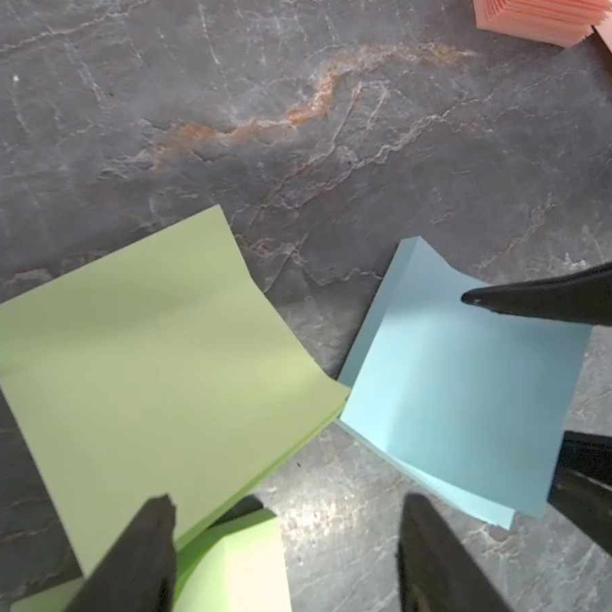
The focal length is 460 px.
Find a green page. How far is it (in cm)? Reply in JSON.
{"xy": [164, 385], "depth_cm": 12.8}
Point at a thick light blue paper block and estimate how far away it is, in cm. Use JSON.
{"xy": [459, 376], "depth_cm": 15.8}
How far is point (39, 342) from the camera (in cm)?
12.3
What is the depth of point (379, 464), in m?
0.177
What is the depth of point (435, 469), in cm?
14.6
